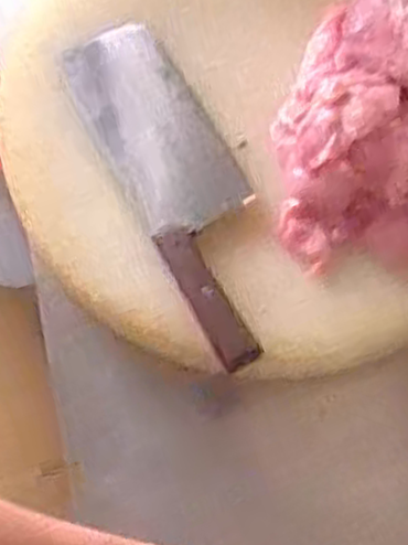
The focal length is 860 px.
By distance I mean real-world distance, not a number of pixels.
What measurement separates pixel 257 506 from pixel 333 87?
309mm

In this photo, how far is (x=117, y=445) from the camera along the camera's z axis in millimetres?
637

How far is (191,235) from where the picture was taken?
0.638 m

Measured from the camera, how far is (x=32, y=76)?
2.318 ft

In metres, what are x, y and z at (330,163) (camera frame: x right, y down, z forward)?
(0.089, -0.075, 0.624)

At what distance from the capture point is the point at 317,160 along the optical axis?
624 mm

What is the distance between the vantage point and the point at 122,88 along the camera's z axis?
2.266 feet

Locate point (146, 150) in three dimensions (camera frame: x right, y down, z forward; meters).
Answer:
(-0.044, -0.091, 0.671)

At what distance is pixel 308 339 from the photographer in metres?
0.646

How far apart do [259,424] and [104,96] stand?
27.8cm

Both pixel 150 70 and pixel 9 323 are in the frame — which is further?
pixel 9 323

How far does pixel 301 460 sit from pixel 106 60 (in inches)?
13.68

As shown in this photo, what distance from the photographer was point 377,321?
0.642 m

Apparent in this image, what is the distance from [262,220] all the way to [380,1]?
17.7 centimetres

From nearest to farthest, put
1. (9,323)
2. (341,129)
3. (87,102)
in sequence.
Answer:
(341,129)
(87,102)
(9,323)

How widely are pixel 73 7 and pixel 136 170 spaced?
16.8 cm

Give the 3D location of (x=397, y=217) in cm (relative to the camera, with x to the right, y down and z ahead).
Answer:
(13.9, -3.8, 62.8)

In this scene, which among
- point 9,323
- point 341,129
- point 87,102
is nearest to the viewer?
point 341,129

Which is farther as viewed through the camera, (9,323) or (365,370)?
(9,323)

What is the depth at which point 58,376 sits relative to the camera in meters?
0.645

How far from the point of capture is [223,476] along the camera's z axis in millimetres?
631

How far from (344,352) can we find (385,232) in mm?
93
